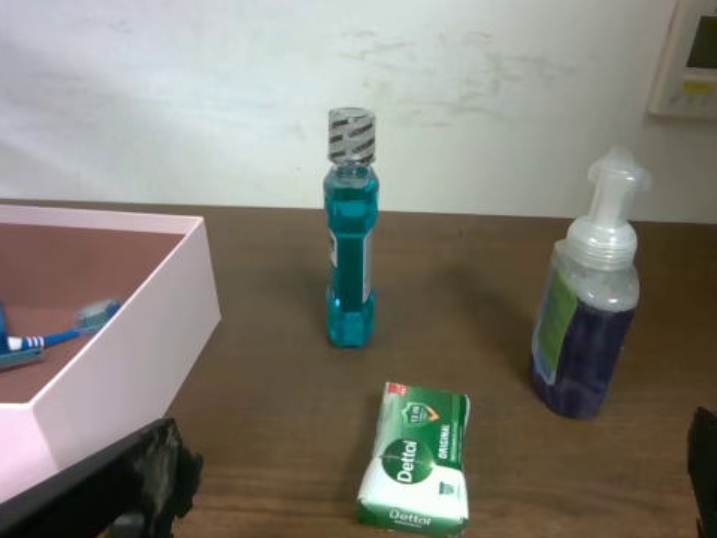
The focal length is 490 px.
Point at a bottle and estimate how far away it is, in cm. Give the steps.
Position in the image: (592, 290)
Endpoints: (550, 271), (638, 293)
Apparent span = √((638 - 550)² + (293 - 271)²) = 91 px
Physical span ≈ 5.5 cm
Depth = focal length × physical span / apparent span = 490 × 5.5 / 91 = 29.6 cm
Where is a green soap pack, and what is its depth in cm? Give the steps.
Position in the image: (413, 493)
Endpoints: (372, 453), (462, 466)
Apparent span = √((462 - 372)² + (466 - 453)²) = 91 px
Physical span ≈ 4.9 cm
Depth = focal length × physical span / apparent span = 490 × 4.9 / 91 = 26.4 cm
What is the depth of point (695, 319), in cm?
45.6
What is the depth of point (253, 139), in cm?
57.6
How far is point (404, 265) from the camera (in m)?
0.511
